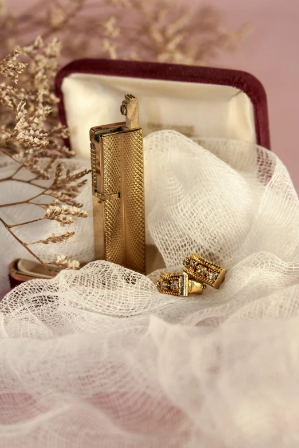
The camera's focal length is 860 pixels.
I'd like to know the width of the gold lighter. A rough figure will do. Spell it out.

Two centimetres.

I'd like to know the width of the burgundy velvet box at pixel (161, 102). A rough figure will do. Spell it out.

Ten centimetres.

Quick question, how long is the gold lighter? A rough figure will do. Spell it out.

Seven centimetres.

Depth reading at the burgundy velvet box at pixel (161, 102)? A rough figure will do. Spell it out.

Forty-one centimetres.

What's the camera's distance to the gold lighter? A rough figure will do. Spell it out.

Thirty-six centimetres.

